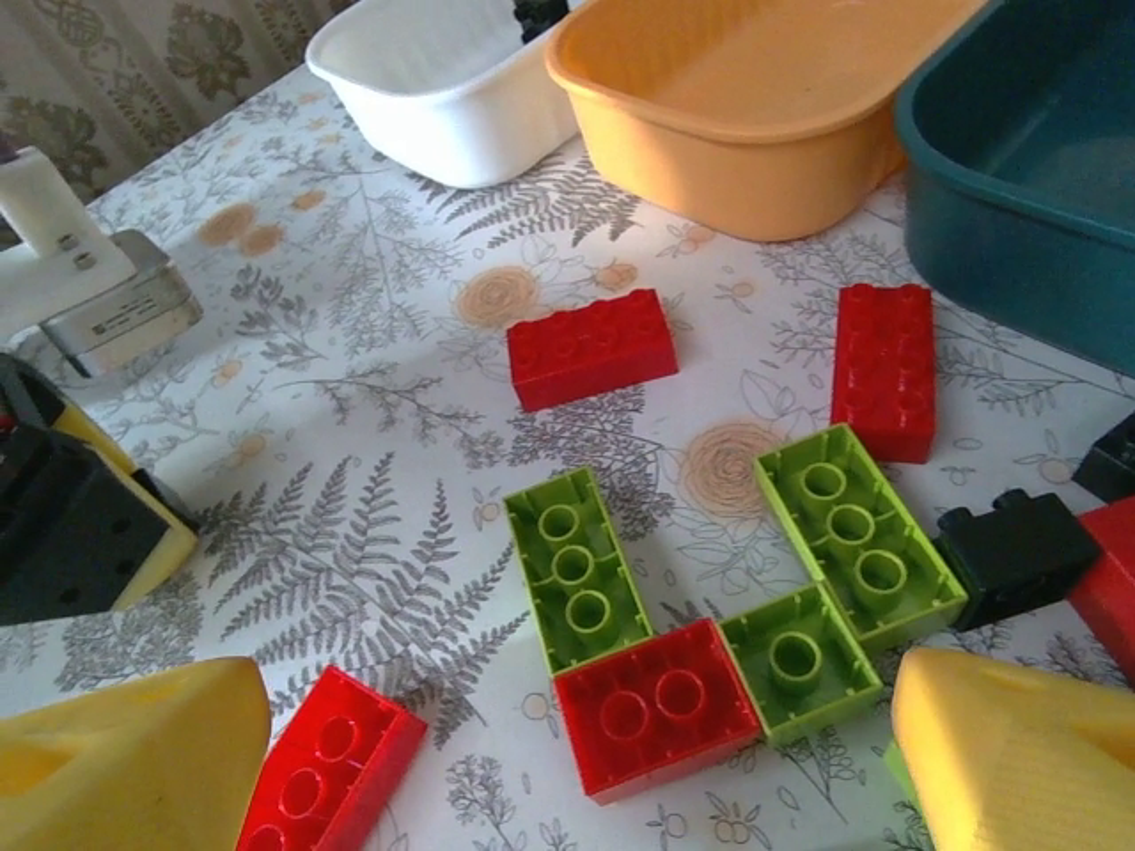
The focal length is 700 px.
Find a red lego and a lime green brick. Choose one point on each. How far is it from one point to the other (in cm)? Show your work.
Red lego: at (657, 710), depth ≈ 18.6 cm
Lime green brick: at (861, 545), depth ≈ 19.6 cm
Gap in the image plane ≈ 7.3 cm
Depth gap = 19.6 − 18.6 = 1.0 cm
Straight-line distance = √(gap in the image plane² + depth gap²) = √(7.3² + 1.0²) = 7.4 cm
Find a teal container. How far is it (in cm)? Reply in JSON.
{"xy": [1015, 119], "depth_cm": 30.0}
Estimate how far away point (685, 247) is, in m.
0.316
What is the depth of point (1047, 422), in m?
0.226
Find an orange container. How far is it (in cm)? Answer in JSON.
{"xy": [763, 137], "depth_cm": 24.5}
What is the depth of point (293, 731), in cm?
20.1
